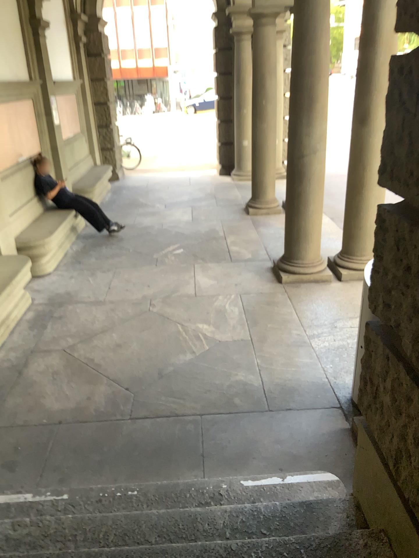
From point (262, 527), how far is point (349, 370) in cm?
186

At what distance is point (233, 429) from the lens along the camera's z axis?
313 centimetres

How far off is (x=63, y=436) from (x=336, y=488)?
1.79 metres

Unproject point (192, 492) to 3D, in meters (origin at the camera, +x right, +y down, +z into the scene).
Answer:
(-0.09, 1.15, 2.45)

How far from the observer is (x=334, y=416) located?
320 cm

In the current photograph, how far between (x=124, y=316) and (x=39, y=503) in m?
2.41

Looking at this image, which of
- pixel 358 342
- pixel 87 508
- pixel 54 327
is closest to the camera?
pixel 87 508

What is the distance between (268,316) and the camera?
4578 millimetres

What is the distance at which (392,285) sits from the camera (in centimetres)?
173

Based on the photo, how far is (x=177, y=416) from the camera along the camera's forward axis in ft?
10.8

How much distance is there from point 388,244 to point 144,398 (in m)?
2.33

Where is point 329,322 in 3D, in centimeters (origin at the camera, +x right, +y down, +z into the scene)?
(115, 47, 442)

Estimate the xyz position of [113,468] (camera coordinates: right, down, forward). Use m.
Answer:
(-0.58, 1.19, 2.84)

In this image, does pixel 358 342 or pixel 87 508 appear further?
pixel 358 342

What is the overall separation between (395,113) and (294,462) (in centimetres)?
210

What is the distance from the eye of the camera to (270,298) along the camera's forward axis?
4.91m

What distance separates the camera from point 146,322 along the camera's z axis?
4.55 metres

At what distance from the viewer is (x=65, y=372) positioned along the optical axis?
151 inches

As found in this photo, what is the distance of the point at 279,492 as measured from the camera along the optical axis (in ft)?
7.89

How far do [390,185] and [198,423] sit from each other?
7.15ft

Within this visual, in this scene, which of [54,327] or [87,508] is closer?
[87,508]

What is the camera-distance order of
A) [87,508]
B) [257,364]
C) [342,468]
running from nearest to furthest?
[87,508] → [342,468] → [257,364]

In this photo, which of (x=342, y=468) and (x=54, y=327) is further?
(x=54, y=327)
